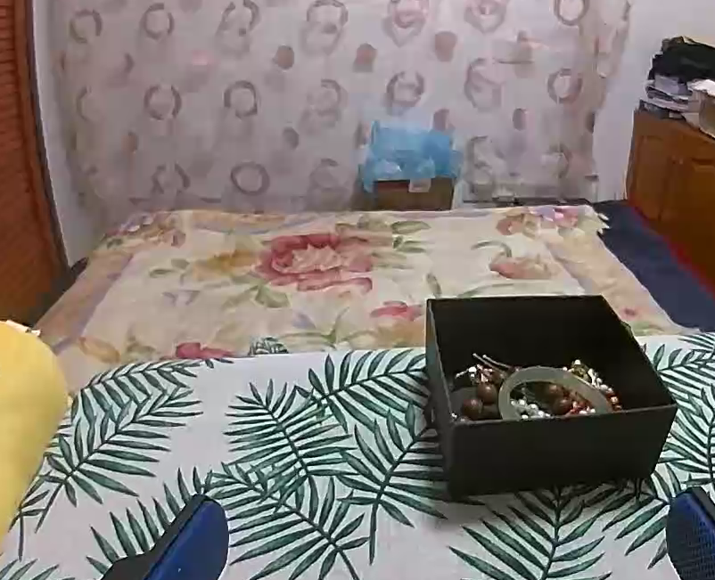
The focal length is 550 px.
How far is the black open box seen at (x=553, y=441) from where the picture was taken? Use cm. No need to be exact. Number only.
26
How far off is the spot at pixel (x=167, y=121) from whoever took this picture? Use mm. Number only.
2007
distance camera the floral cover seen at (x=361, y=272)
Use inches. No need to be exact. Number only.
47
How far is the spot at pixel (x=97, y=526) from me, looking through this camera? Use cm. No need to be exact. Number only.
27
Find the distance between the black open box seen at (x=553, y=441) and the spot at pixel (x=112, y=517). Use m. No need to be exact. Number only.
0.25
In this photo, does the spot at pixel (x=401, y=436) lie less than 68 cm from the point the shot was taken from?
Yes.
